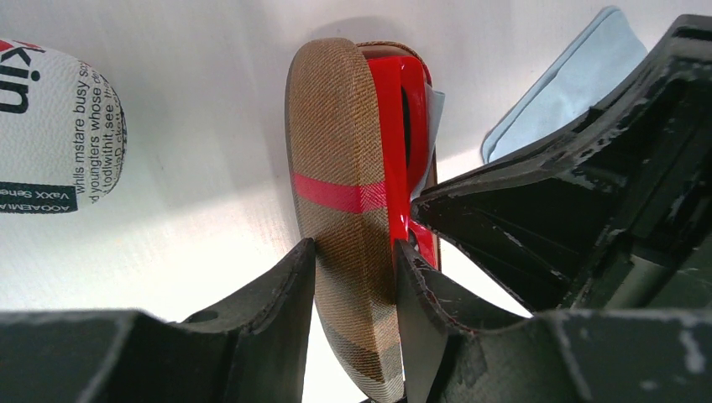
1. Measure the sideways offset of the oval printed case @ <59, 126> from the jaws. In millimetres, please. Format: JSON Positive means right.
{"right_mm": -98}
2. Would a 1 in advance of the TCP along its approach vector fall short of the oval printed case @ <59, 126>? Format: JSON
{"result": false}
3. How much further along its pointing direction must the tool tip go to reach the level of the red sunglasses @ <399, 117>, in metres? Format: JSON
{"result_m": 0.048}
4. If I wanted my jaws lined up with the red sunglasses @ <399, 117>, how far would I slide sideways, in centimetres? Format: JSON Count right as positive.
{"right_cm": 2.0}
